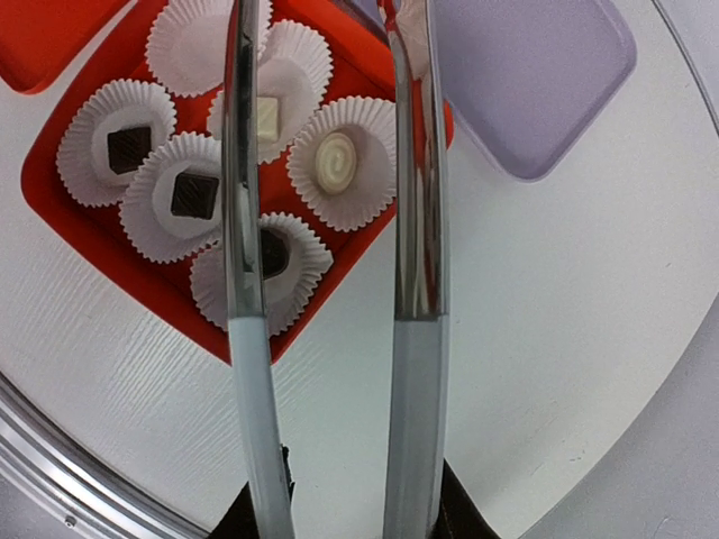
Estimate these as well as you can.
### Tell me the distance from the camera to the surface at 618,411. Reply in plain English.
Roughly 34.5 cm.

### Distance of the surface at 165,129 from the lens? Reply in plain English.
It's 20.0 cm away.

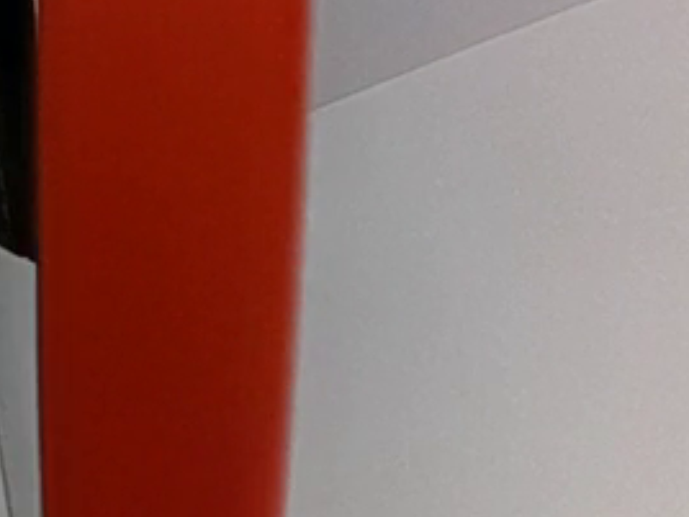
### Tell me the distance from the camera to the surface at 492,209. Reply in plain English.
Roughly 78.5 cm.

### Distance of the surface at 11,276 from the lens? Reply in plain English.
It's 81.7 cm away.

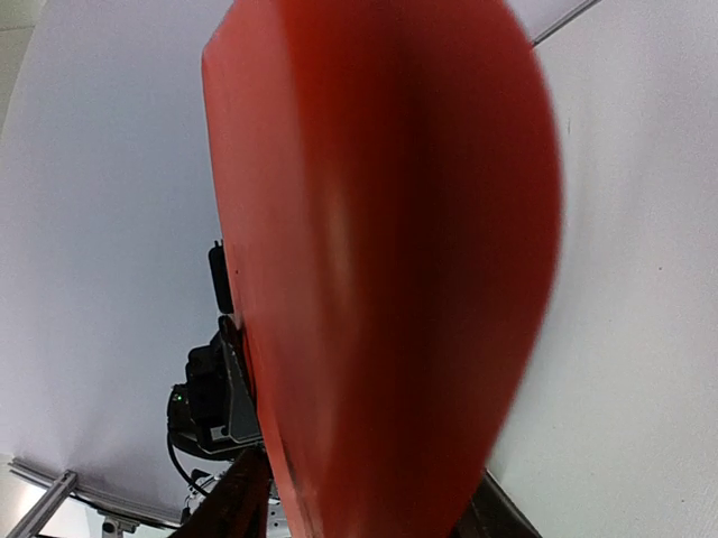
### Tell me the distance from the camera to the surface at 607,228. Reply in plain English.
Roughly 37.0 cm.

### Distance of the surface at 562,173 from the lens? Reply in plain English.
It's 46.6 cm away.

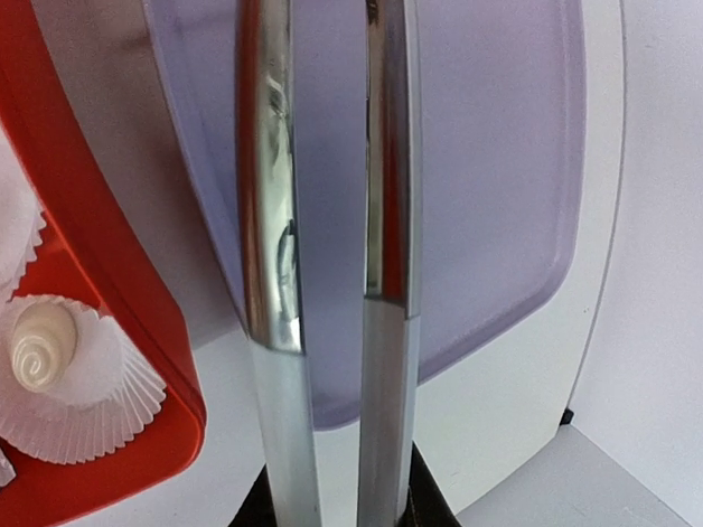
### Tell me the distance from the camera to the surface at 187,373. Reply in plain English.
Roughly 10.2 cm.

### Distance of the surface at 319,238 from the lens? Reply in plain English.
It's 15.8 cm away.

